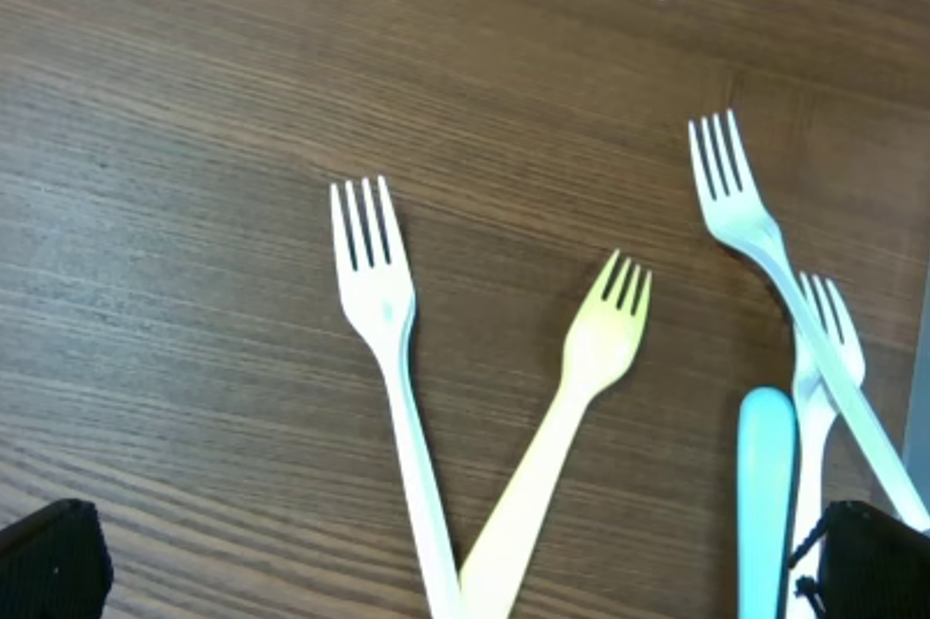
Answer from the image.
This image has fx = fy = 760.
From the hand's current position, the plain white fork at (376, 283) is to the left.
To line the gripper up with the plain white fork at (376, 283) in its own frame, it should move 3.3 cm left and 5.3 cm down.
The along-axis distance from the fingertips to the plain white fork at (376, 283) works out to 17.4 cm.
